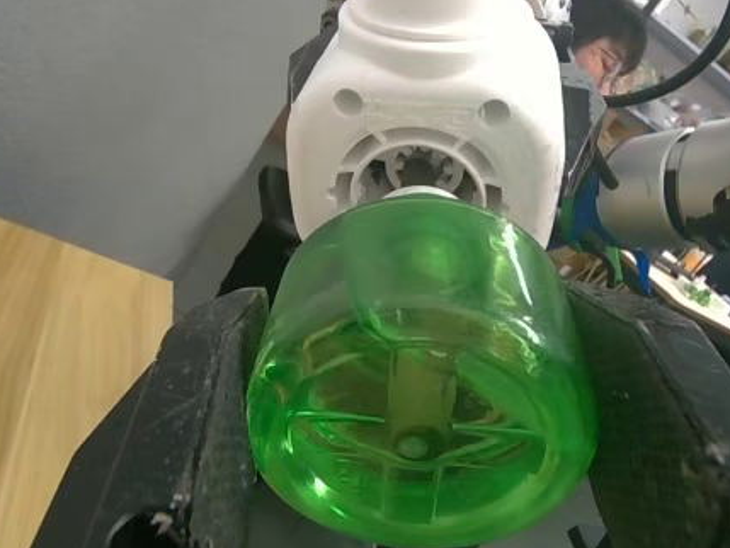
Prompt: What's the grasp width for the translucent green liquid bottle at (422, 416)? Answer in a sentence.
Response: To grasp the translucent green liquid bottle at (422, 416), the gripper must open about 4.0 centimeters.

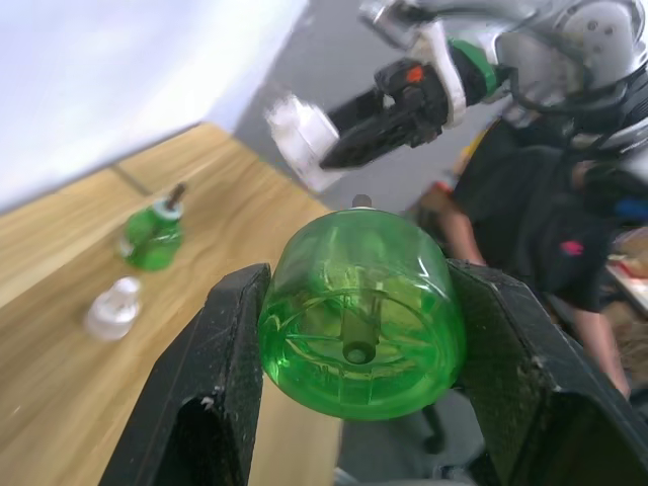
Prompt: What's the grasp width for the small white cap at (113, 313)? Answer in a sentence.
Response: To grasp the small white cap at (113, 313), the gripper must open about 2.6 centimeters.

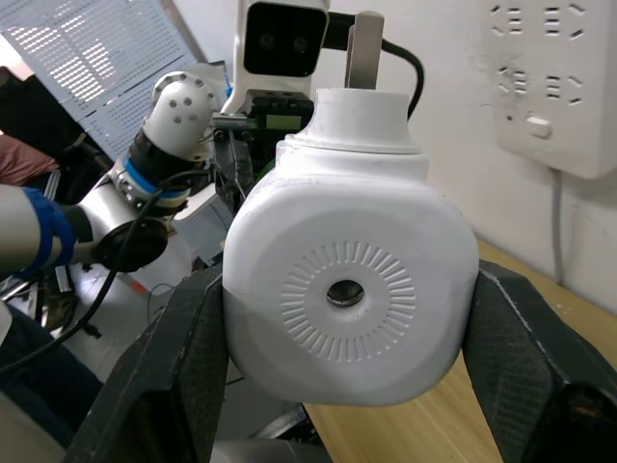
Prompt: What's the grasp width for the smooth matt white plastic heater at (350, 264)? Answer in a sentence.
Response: To grasp the smooth matt white plastic heater at (350, 264), the gripper must open about 5.6 centimeters.

